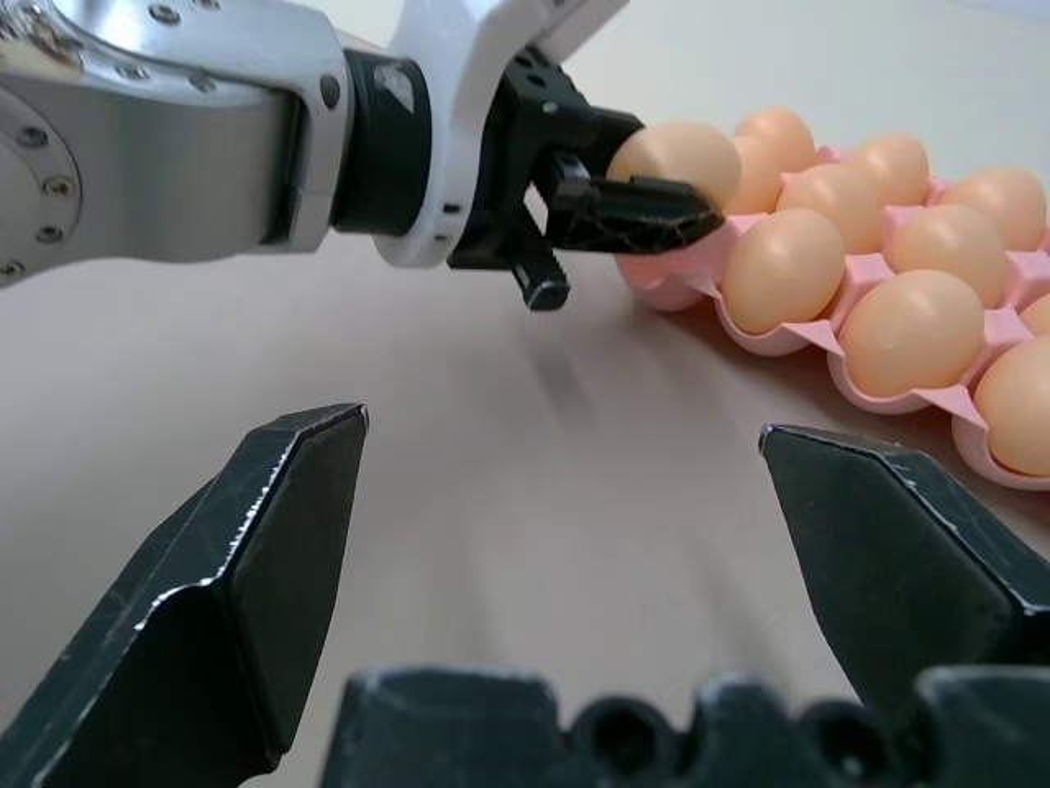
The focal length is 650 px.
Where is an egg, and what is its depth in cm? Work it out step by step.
Position in the image: (913, 335)
Endpoints: (901, 274), (922, 387)
Size in the image = √((922 - 901)² + (387 - 274)²) = 115 px
Physical size ≈ 3.9 cm
Depth = focal length · physical size / size in the image = 650 · 3.9 / 115 = 22.0 cm
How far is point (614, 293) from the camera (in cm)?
28.6
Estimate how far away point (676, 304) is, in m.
0.265
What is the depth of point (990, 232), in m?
0.234
